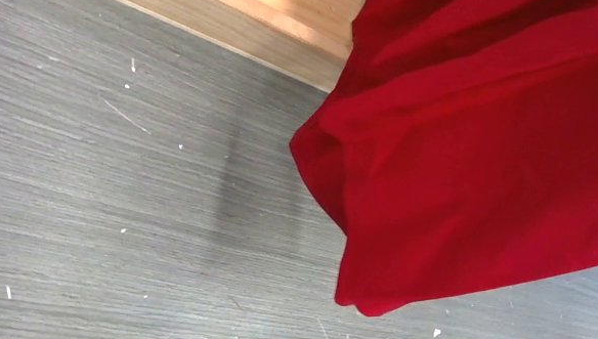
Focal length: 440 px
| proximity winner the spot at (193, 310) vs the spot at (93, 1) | the spot at (93, 1) |
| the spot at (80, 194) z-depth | 10.9 in |
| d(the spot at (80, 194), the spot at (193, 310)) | 4.8 in |
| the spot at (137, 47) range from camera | 11.0 in |
